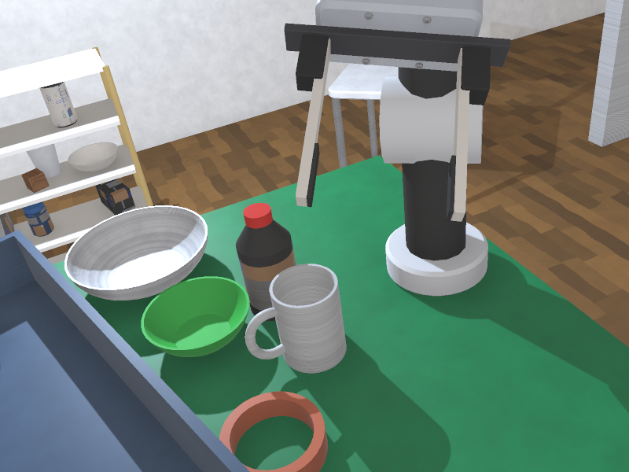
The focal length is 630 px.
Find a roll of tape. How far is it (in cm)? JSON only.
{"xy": [274, 409], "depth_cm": 59.9}
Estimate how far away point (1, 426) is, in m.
0.634
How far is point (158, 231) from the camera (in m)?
0.871
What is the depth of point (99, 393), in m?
0.654
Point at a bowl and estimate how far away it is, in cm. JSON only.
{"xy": [196, 316], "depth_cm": 73.4}
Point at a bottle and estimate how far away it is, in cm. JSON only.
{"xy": [263, 254], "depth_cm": 66.6}
